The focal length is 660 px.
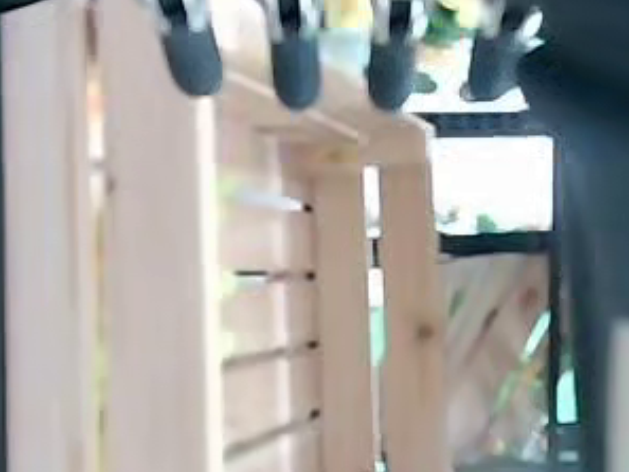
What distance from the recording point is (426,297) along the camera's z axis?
2.063 feet

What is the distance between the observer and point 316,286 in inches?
26.22

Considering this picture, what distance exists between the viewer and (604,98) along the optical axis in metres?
0.061

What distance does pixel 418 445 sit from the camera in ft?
1.992

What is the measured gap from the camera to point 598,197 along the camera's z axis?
6.8cm

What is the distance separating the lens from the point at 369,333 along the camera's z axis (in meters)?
0.646
